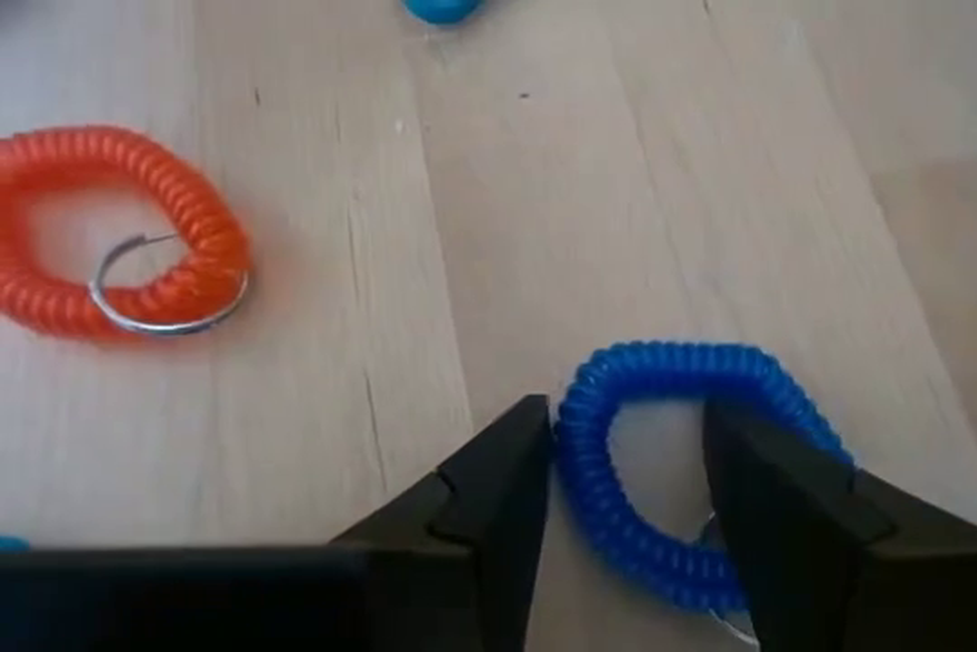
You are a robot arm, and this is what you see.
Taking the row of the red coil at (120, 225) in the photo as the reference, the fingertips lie below it.
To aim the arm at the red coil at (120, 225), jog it 9.4 centimeters to the left and 3.5 centimeters up.
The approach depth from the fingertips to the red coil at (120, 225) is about 1.0 centimeters.
